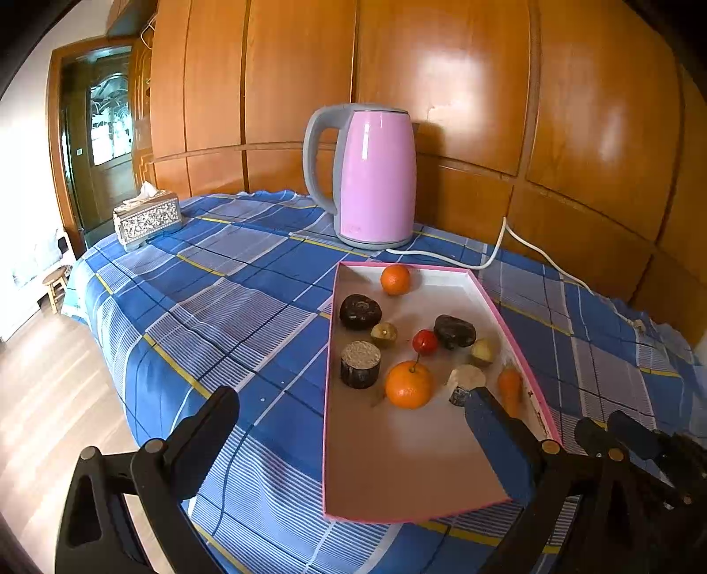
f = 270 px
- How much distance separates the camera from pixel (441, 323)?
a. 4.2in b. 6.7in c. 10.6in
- c. 10.6in
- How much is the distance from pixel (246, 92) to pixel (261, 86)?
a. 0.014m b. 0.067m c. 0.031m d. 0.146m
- b. 0.067m
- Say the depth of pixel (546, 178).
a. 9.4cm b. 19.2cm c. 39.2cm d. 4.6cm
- c. 39.2cm
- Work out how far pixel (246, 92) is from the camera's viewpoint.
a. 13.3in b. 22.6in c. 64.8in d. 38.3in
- b. 22.6in
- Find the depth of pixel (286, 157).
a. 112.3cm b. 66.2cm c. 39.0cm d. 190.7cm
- b. 66.2cm
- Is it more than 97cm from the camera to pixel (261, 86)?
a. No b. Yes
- a. No
